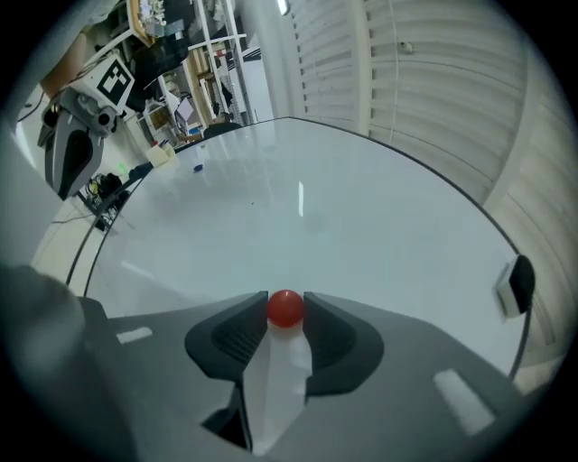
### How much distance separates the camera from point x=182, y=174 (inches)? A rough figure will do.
13 in

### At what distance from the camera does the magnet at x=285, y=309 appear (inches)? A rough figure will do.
4 in

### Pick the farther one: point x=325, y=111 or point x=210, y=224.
point x=325, y=111

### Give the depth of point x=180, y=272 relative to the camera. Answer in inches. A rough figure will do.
5 in

